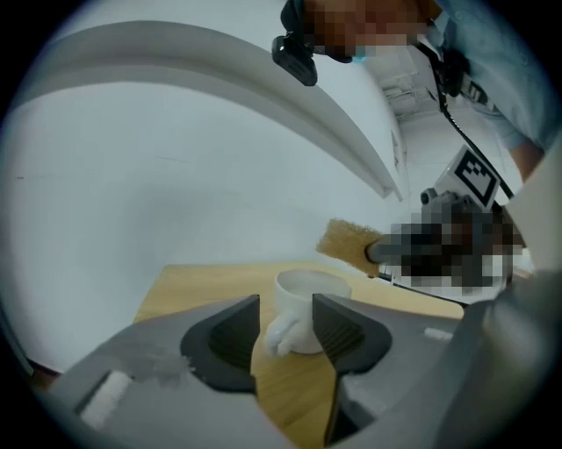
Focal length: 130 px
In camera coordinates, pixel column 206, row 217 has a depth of 36.6 cm.
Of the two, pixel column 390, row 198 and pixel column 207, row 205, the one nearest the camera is pixel column 207, row 205.
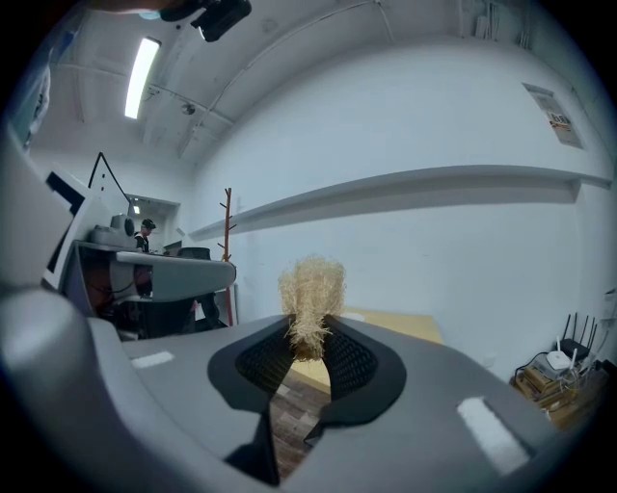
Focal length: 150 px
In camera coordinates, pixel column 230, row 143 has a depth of 160.4 cm.
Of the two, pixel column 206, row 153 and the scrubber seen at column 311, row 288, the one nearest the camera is the scrubber seen at column 311, row 288.
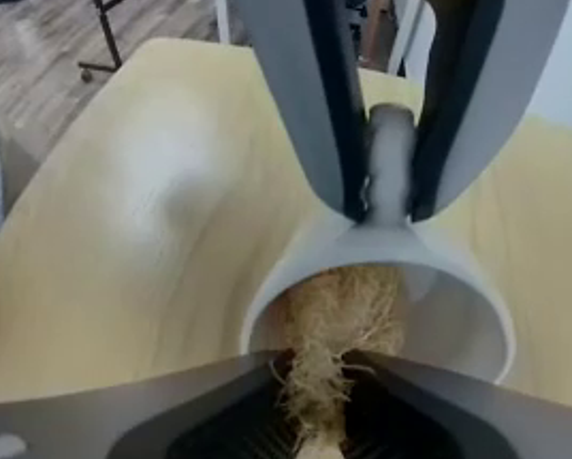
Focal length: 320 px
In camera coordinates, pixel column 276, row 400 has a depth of 9.7 cm.
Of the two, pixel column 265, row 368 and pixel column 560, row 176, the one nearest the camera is pixel column 265, row 368.
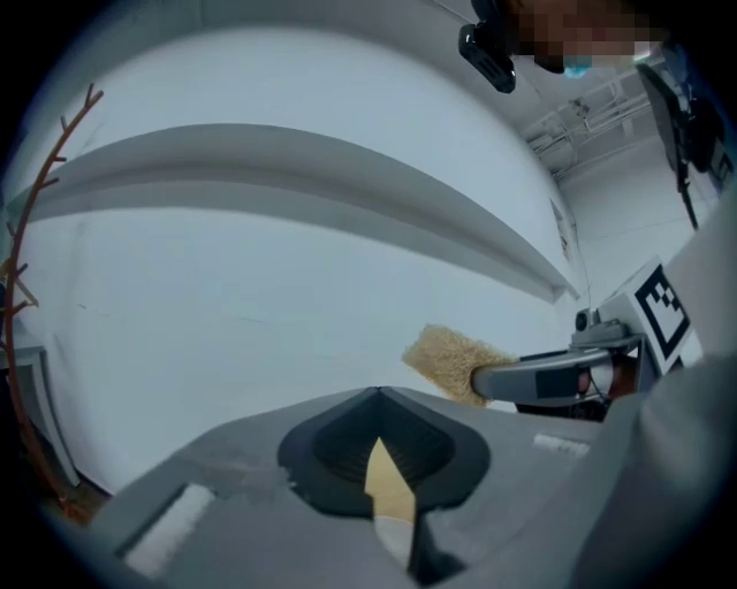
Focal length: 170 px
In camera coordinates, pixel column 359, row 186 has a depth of 47.1 cm.
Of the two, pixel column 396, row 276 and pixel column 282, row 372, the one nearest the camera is pixel column 282, row 372.
